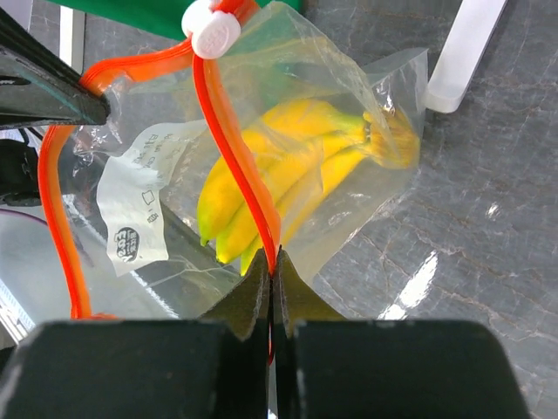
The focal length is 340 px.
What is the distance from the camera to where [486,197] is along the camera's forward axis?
0.966 ft

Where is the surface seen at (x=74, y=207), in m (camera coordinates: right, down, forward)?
(-0.355, -0.005, 0.592)

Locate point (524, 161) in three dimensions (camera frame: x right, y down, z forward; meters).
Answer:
(0.203, -0.040, 0.277)

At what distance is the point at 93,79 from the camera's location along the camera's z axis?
0.561 feet

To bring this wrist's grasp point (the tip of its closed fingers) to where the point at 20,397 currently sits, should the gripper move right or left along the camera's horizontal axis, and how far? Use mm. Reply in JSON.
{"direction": "left", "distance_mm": 21}

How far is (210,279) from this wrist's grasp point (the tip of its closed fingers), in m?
0.34

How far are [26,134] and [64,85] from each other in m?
0.47

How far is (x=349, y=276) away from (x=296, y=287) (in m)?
0.28

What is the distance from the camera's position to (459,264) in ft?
1.03

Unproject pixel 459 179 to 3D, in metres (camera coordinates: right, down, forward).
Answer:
(0.162, -0.028, 0.303)

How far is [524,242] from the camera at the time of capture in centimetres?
28.6

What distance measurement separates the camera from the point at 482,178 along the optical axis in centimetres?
29.4

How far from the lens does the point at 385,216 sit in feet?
1.11

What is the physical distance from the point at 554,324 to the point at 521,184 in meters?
0.12

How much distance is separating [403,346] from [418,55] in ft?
1.04

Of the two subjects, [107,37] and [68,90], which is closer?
[68,90]

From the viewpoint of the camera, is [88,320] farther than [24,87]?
No

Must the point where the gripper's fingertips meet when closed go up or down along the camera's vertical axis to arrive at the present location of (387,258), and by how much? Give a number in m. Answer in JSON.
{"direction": "down", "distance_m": 0.028}

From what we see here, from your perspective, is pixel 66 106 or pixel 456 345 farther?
pixel 66 106

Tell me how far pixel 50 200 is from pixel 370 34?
298 millimetres

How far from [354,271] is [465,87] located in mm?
200

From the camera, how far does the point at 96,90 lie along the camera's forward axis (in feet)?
0.58

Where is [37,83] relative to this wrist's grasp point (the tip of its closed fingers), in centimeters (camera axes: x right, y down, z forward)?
(-11.1, -8.1, 1.0)

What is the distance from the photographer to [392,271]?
1.132ft

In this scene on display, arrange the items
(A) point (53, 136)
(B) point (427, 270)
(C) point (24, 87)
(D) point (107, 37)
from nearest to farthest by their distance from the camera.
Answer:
1. (C) point (24, 87)
2. (A) point (53, 136)
3. (B) point (427, 270)
4. (D) point (107, 37)

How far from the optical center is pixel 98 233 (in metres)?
0.58

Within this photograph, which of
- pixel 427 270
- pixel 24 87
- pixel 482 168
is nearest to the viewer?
pixel 24 87
